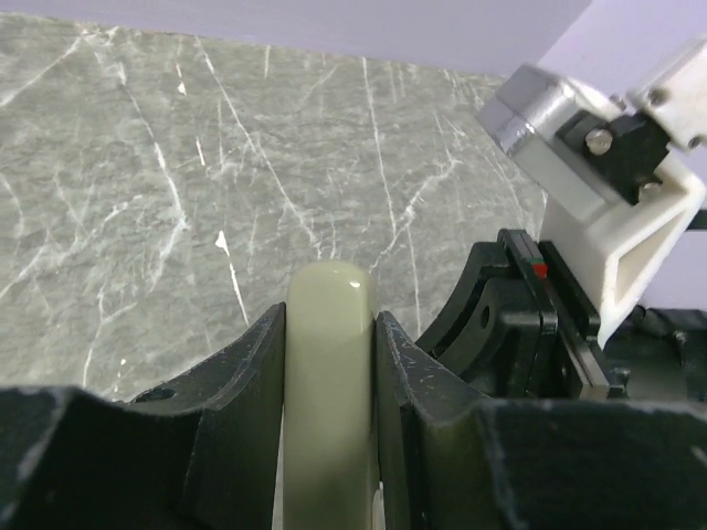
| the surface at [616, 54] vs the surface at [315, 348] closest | the surface at [315, 348] |
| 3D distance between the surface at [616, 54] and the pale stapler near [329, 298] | 77.3cm |
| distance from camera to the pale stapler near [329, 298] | 13.4cm |
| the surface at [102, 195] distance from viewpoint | 38.1cm |
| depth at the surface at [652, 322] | 14.9cm |
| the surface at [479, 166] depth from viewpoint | 63.5cm |
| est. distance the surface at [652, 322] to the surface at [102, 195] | 40.9cm |
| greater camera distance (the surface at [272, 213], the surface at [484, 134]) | the surface at [484, 134] |
